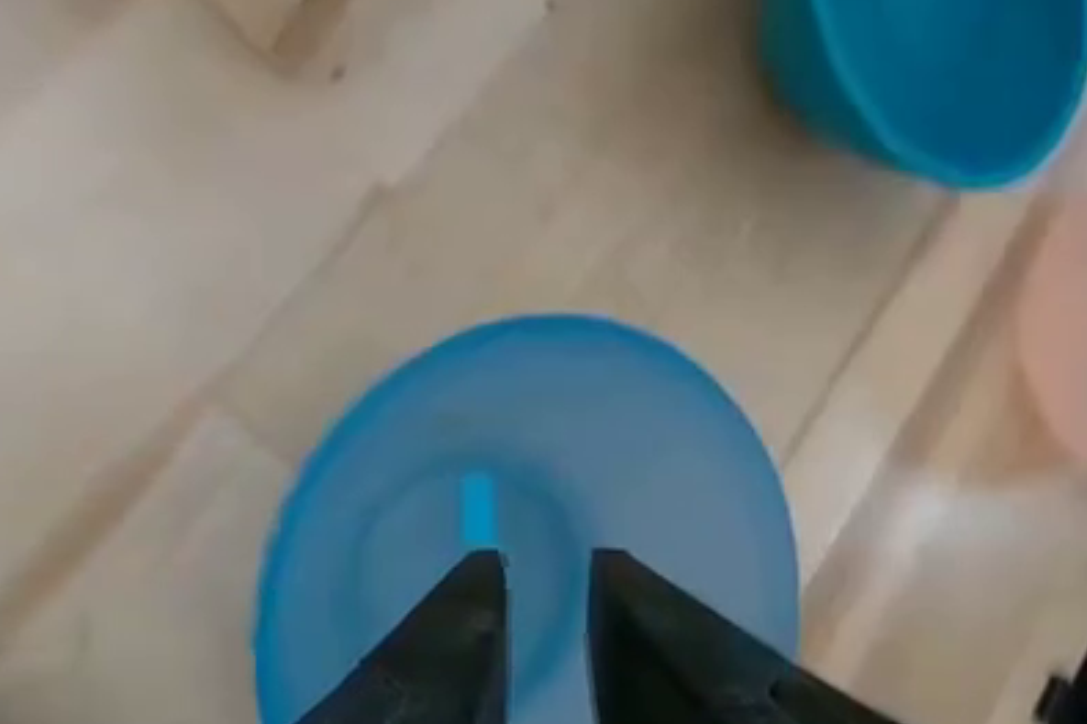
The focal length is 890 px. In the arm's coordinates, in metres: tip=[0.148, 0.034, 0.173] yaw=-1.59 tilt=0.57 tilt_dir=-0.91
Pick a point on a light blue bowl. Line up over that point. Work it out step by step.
Light blue bowl: pixel (532, 549)
Spot straight below the gripper: (255, 496)
Offset right in the picture ≈ 0.096 m
Offset up in the picture ≈ -0.022 m
Picture right, in the arm's axes = (cos(yaw), sin(yaw)) = (cos(-1.59), sin(-1.59)) = (-0.019, -1.000)
Picture up, in the arm's axes = (-sin(yaw), cos(yaw)) = (1.000, -0.019)
Move = offset right * picture right + offset up * picture up = 0.096 * (-0.019, -1.000) + (-0.022) * (1.000, -0.019) = (-0.024, -0.096) m
Goal = tip + move = (0.148, 0.034) + (-0.024, -0.096) = (0.124, -0.062) m
Distance to move = sqrt((-0.024)^2 + (-0.096)^2) = 0.099 m
Lined up before the move (within 0.02 m)? 0.099 >= 0.02, so no
